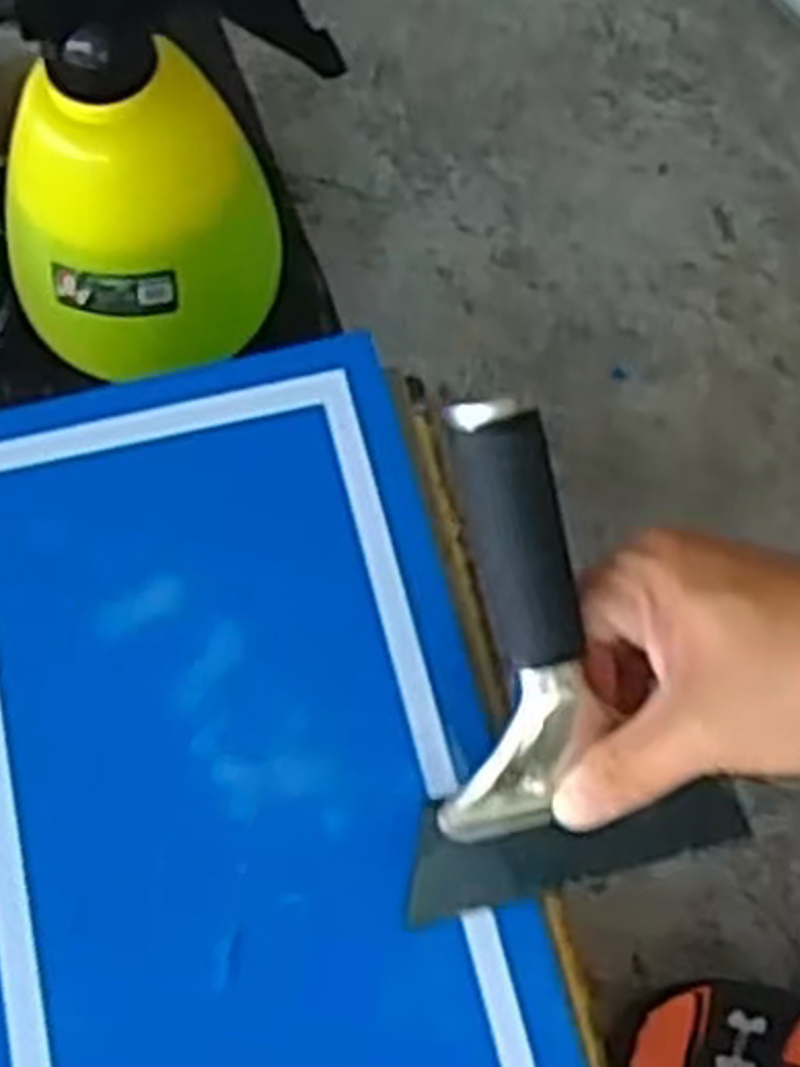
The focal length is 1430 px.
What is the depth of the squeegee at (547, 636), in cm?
45.6
